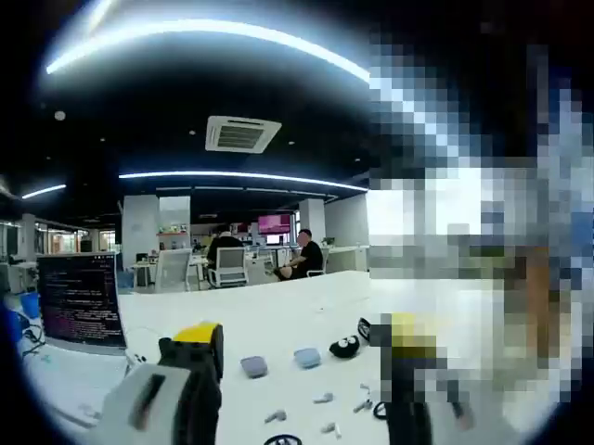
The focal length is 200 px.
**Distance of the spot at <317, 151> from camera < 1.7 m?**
no

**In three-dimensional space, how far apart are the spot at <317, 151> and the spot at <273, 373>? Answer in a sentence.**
A string stretched from the spot at <317, 151> to the spot at <273, 373> would measure 3.48 m.

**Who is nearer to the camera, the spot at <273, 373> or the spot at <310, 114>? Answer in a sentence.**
Of the spot at <310, 114> and the spot at <273, 373>, the one nearer the lens is the spot at <273, 373>.

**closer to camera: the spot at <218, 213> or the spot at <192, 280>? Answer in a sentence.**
In this photo, of the spot at <218, 213> and the spot at <192, 280>, the one closer to the camera is the spot at <192, 280>.

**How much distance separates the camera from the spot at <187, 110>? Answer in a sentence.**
The z-distance from the camera to the spot at <187, 110> is 1.66 m.

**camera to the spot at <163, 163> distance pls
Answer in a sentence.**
The spot at <163, 163> is at a depth of 2.70 m.

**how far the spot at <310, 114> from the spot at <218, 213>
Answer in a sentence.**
The distance separating the spot at <310, 114> and the spot at <218, 213> is roughly 4.48 m.

